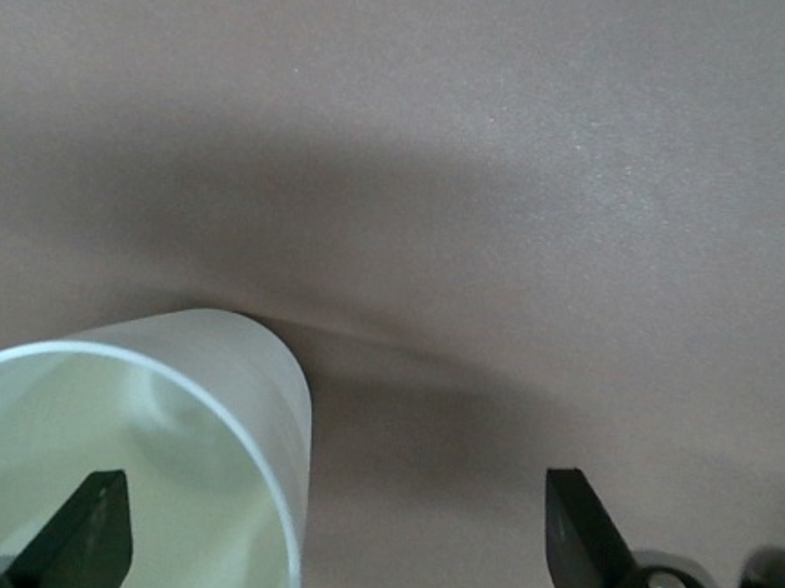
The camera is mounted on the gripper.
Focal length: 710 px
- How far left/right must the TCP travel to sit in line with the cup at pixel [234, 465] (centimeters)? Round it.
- The TCP must translate sideways to align with the cup at pixel [234, 465], by 3 centimeters left.
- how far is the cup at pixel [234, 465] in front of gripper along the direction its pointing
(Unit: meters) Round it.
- The along-axis distance from the fingertips to the cup at pixel [234, 465] works out to 0.03 meters.
